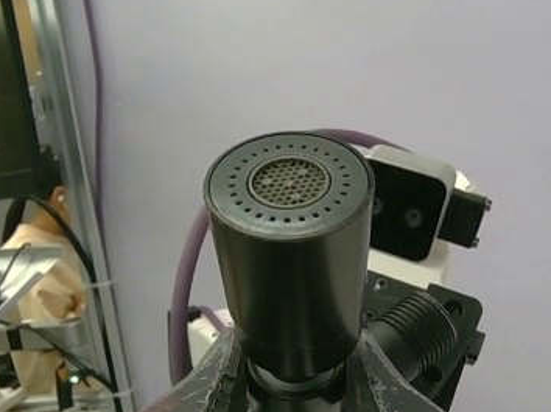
The gap between the jaw tips and the short stubby black cylinder seen at column 288, row 196 is about 0.053 metres.
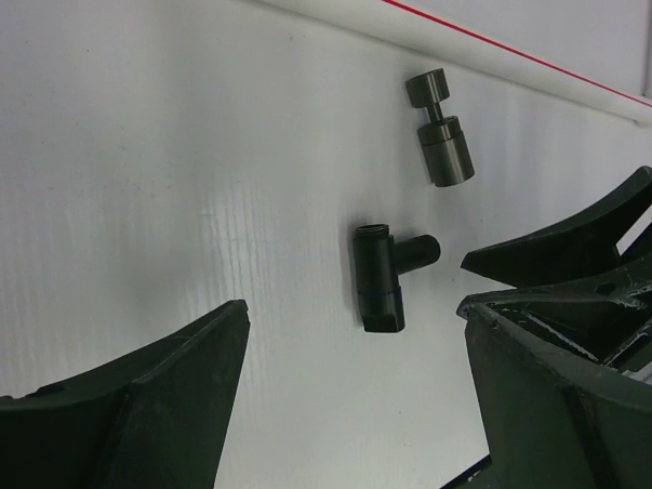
The gap between the jaw tips and the stubby cylinder seen at column 383, row 260 is about 0.097 metres.
